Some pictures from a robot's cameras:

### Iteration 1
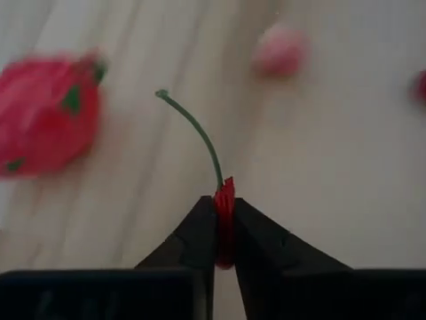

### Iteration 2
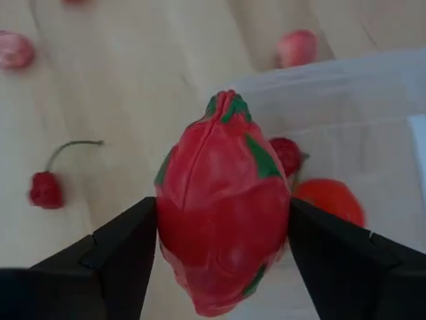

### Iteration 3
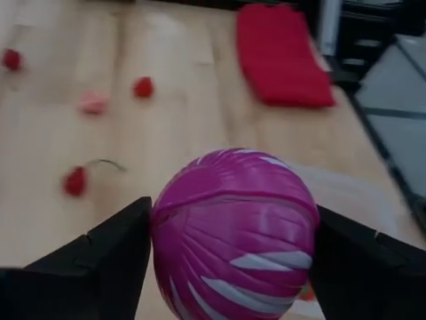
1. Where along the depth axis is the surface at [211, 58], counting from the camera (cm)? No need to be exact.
around 43 centimetres
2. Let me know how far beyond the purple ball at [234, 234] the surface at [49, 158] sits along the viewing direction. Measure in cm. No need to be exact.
around 19 centimetres
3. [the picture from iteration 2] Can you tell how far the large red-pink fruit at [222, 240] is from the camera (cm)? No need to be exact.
around 8 centimetres
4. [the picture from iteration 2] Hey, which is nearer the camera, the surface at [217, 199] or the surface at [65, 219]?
the surface at [217, 199]
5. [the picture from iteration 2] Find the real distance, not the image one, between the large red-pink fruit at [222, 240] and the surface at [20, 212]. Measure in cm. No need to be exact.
around 17 centimetres
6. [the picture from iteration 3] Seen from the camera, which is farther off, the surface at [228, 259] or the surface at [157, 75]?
the surface at [157, 75]
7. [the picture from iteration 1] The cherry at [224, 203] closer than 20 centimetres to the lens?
yes
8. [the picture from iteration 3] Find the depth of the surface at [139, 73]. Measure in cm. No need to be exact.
around 38 centimetres
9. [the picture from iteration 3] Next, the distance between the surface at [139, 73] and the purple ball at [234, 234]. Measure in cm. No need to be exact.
around 34 centimetres
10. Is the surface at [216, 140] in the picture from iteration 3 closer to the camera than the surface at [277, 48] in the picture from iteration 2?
no
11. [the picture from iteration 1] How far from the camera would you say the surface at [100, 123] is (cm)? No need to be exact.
around 16 centimetres
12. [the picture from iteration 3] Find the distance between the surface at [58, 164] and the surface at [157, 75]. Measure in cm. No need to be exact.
around 18 centimetres
